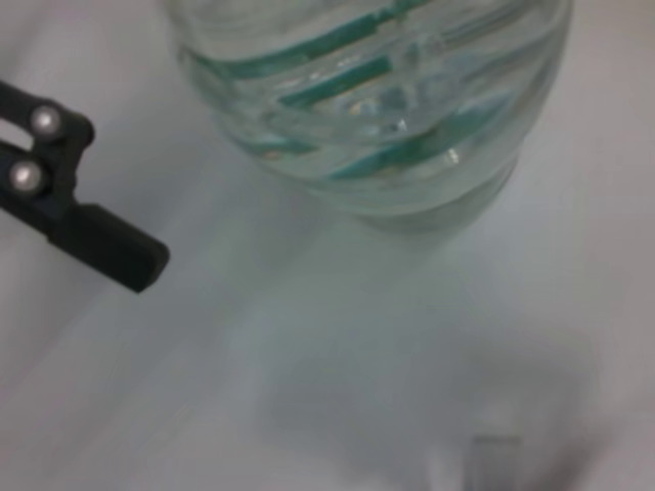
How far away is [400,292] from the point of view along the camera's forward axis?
201mm

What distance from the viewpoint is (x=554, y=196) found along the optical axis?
19.3 centimetres

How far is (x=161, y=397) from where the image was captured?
8.50 inches

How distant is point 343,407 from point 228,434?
41mm

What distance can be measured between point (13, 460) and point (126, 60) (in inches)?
5.92

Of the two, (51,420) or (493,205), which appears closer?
(493,205)

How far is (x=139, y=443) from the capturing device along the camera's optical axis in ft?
0.710

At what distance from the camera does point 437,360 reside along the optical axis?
197 mm

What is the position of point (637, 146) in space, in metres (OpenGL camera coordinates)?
(0.091, 0.030, -0.189)

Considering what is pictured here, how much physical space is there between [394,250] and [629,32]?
3.85 inches

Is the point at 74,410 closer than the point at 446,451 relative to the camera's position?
No

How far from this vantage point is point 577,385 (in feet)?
0.618

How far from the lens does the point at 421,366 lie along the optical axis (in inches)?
7.80

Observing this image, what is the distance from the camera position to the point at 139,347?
219 millimetres

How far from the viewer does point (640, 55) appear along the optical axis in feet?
0.623

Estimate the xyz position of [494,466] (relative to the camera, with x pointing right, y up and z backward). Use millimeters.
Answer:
(49, -68, -191)

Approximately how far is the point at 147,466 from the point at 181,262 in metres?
0.071

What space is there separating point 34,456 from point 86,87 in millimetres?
135

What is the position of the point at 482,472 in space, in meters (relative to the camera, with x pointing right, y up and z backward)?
(0.045, -0.069, -0.192)

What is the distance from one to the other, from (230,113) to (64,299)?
3.56 inches
